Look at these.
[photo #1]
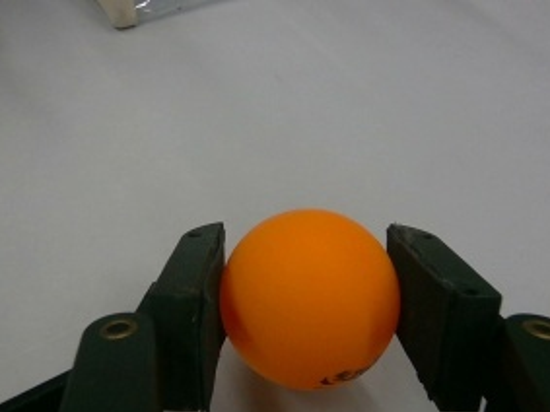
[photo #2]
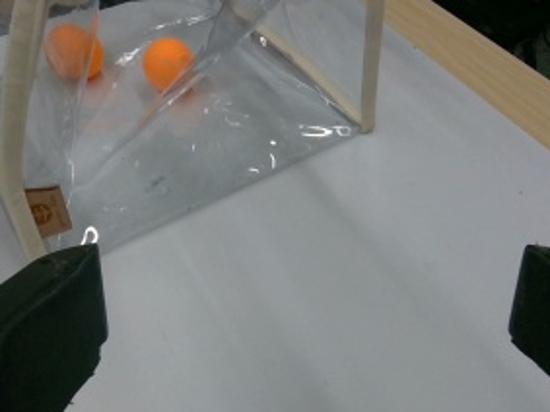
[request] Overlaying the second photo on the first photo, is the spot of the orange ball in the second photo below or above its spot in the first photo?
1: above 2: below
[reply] 1
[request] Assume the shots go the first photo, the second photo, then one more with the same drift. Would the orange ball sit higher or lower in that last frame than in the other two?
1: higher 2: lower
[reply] 1
